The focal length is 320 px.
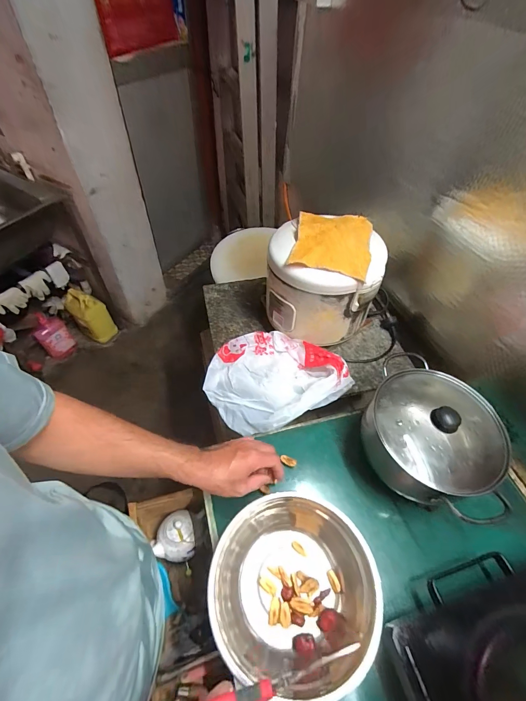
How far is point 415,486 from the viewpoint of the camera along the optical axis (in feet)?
1.737

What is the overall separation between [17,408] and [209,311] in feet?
2.025

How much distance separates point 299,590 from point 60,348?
1702 mm

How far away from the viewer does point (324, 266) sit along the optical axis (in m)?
0.633

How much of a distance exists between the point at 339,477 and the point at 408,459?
6.21 inches

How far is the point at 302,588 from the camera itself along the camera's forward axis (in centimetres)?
48.5

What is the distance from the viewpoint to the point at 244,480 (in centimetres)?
46.4

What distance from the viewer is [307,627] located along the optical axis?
468 mm

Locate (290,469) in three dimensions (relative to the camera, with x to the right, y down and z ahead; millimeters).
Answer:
(51, 223, 597)

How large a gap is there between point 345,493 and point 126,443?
40.3 centimetres

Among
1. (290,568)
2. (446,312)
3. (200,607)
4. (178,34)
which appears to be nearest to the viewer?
(290,568)

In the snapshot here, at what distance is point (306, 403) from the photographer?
0.665m

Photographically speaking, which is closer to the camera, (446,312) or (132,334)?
(446,312)

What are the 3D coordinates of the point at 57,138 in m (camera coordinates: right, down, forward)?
(-0.736, -0.762, 1.141)

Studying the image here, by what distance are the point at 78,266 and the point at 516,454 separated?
1.932 metres

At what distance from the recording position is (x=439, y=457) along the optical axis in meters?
0.494

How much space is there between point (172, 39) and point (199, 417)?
5.479 feet

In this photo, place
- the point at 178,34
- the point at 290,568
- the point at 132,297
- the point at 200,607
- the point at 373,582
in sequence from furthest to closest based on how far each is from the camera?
1. the point at 132,297
2. the point at 178,34
3. the point at 200,607
4. the point at 290,568
5. the point at 373,582

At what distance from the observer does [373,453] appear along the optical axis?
0.606 metres

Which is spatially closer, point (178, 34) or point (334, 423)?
point (334, 423)

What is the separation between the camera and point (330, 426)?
67.6 cm

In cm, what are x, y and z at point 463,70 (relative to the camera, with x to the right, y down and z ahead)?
(54.9, -76.8, 87.1)

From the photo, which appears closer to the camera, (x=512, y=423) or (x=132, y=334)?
(x=512, y=423)
